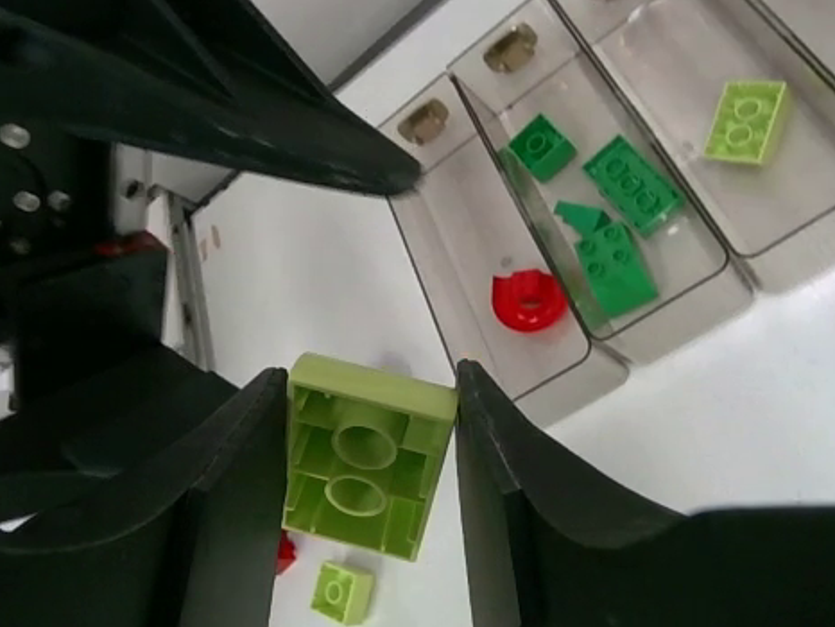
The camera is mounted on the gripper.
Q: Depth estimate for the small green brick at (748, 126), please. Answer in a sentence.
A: The depth is 38.0 cm.
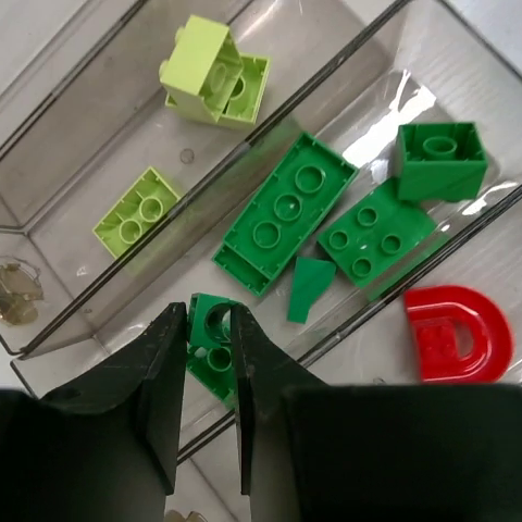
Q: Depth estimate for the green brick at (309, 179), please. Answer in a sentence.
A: The depth is 20.0 cm.
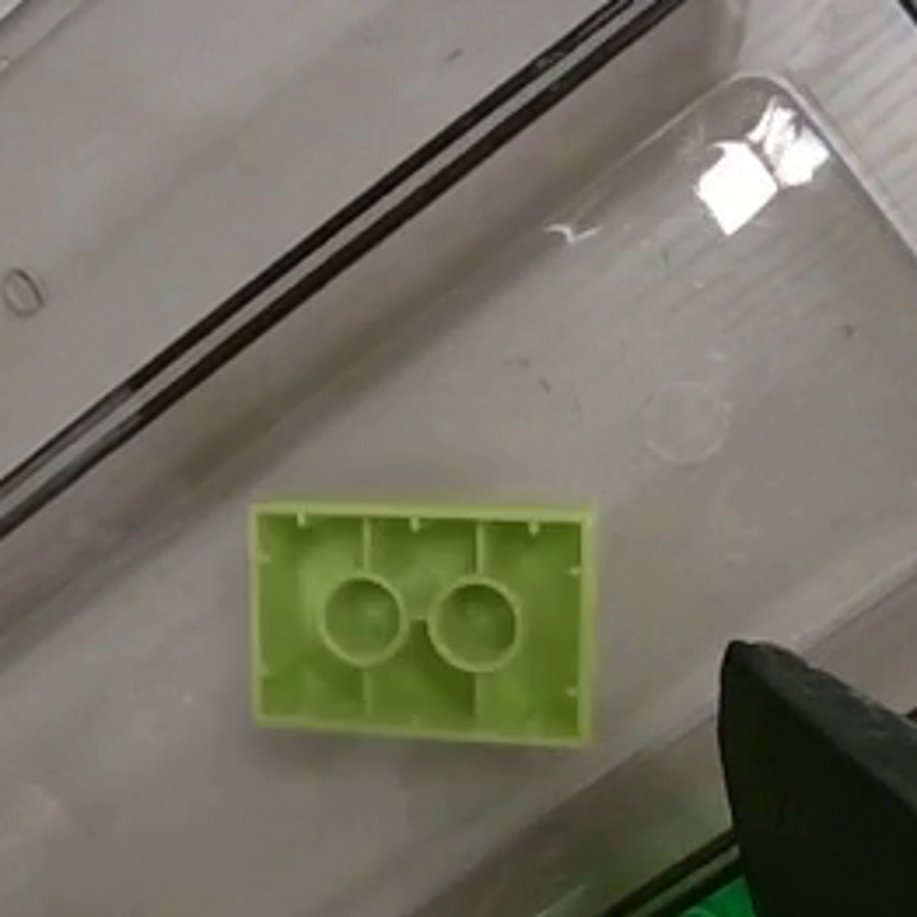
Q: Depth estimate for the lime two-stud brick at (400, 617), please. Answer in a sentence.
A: The depth is 18.6 cm.
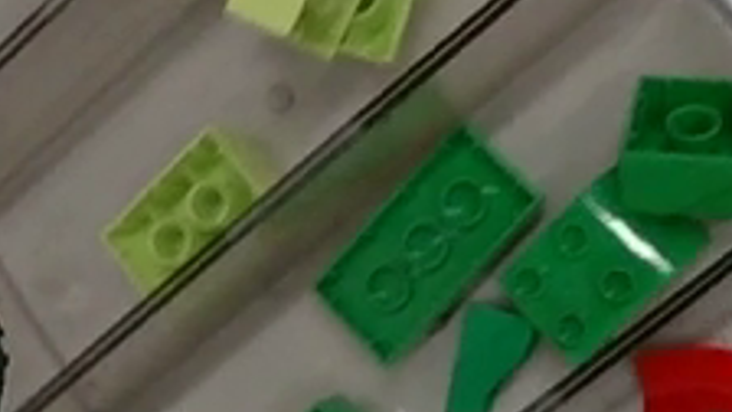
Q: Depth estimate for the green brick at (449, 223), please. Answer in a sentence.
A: The depth is 35.0 cm.
